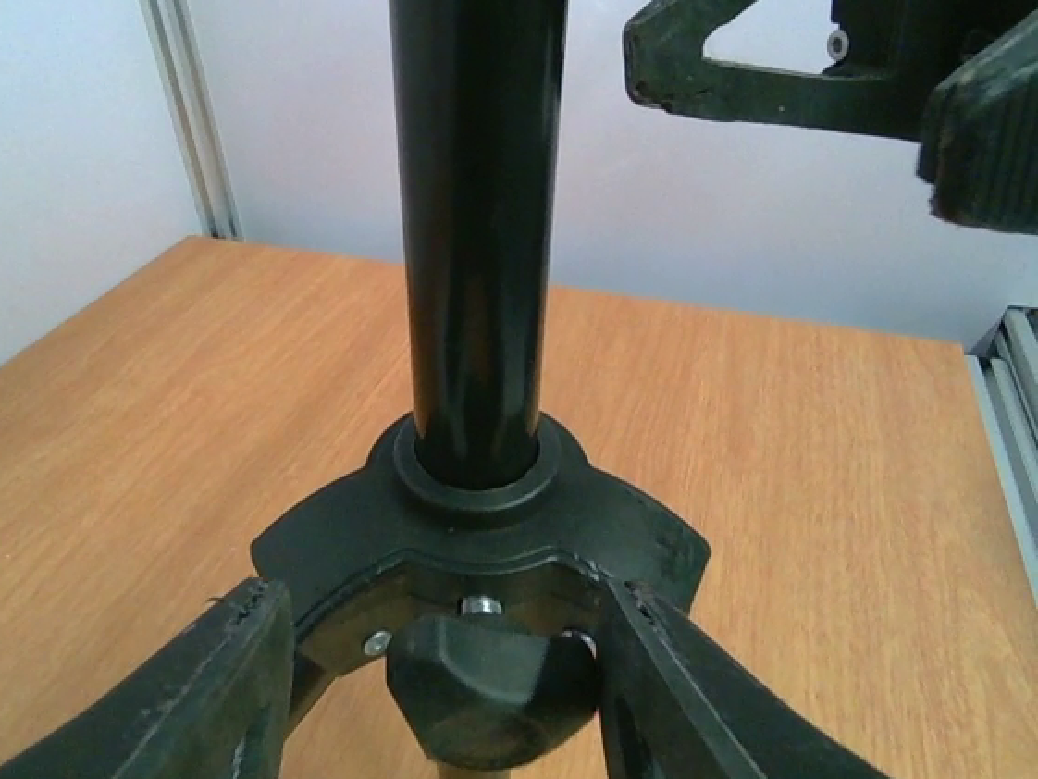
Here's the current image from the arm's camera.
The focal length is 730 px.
### The tripod hub is how far from the camera?
Approximately 10.7 cm.

### Work out how far the clamp knob is from the camera's viewpoint.
Looks like 8.7 cm.

### Edge to edge, how wide is the clamp knob?
Best guess: 2.6 cm.

### Using depth, how far is the clamp knob at (485, 692) from the tripod hub at (485, 520)?
Somewhere around 2.6 cm.

